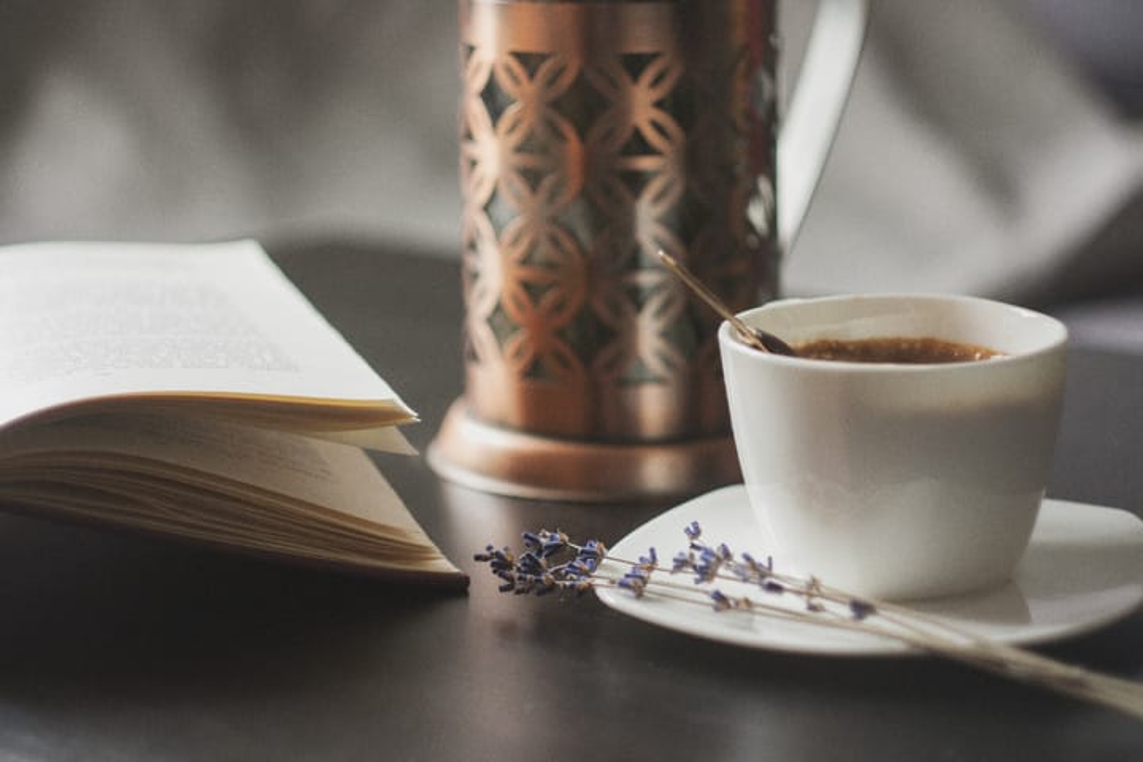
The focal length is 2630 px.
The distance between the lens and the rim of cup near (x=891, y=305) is 0.676 m.
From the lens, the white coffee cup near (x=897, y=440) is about 0.613 m away.
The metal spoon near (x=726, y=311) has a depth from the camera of 0.648 m.
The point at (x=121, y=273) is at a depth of 0.797 m.
